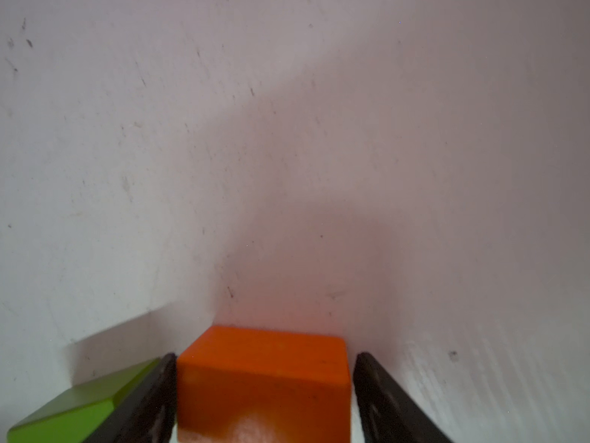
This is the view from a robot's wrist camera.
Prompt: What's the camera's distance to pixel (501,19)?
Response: I'd estimate 99 millimetres.

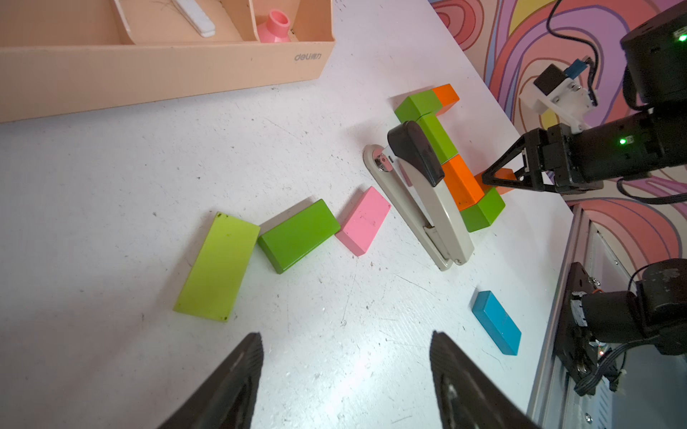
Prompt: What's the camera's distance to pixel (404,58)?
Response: I'd estimate 383 millimetres.

